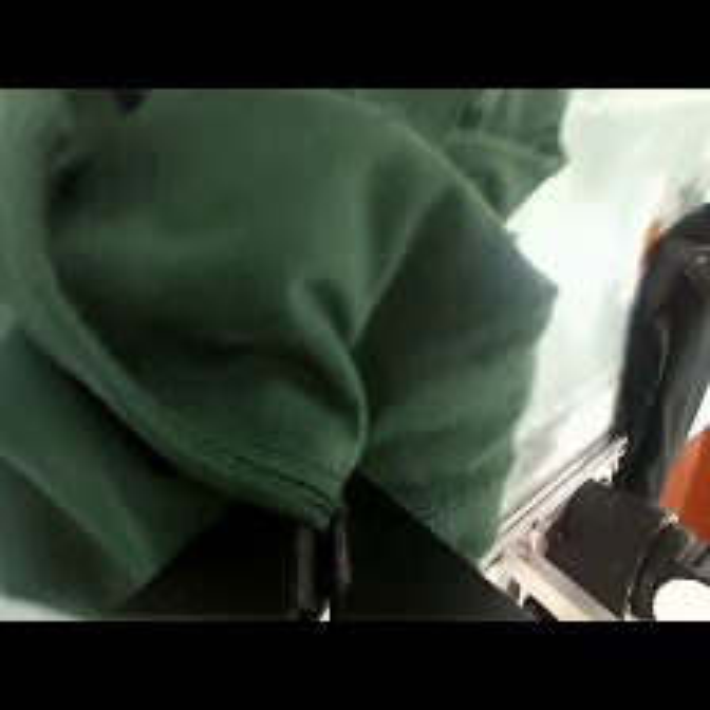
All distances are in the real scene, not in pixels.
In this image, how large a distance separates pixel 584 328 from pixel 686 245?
5.44 inches

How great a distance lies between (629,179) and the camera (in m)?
0.540

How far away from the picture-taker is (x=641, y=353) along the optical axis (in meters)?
0.674

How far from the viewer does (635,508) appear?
1.949ft

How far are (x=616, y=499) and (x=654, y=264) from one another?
19.5cm

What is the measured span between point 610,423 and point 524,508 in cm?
15.8

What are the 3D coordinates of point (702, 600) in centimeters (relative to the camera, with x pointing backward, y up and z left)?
(-51.9, -15.9, -25.3)

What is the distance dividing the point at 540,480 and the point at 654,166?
0.254 metres

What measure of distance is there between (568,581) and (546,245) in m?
0.248

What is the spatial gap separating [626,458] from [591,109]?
14.82 inches

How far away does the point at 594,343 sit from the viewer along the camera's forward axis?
593mm

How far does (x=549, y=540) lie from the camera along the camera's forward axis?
611 mm

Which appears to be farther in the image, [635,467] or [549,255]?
[635,467]

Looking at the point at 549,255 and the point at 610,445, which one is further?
the point at 610,445

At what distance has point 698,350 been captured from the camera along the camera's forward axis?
2.253 ft

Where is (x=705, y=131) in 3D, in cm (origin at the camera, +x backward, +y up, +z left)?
(-62.8, 19.5, -30.9)

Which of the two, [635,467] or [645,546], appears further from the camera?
[635,467]

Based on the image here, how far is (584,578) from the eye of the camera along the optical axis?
0.581m

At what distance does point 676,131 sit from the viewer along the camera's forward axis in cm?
57.9

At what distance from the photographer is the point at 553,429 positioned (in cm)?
58.5

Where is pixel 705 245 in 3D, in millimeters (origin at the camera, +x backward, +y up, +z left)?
(-634, 102, -312)
